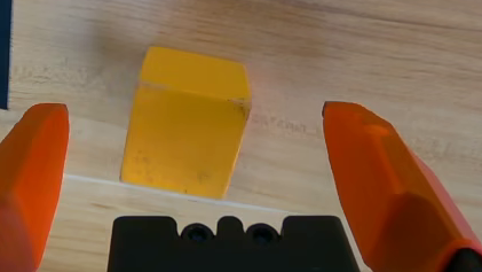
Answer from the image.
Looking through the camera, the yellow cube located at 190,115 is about 147 millimeters away.
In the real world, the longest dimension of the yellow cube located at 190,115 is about 52 millimeters.
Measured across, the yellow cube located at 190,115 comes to 37 millimeters.
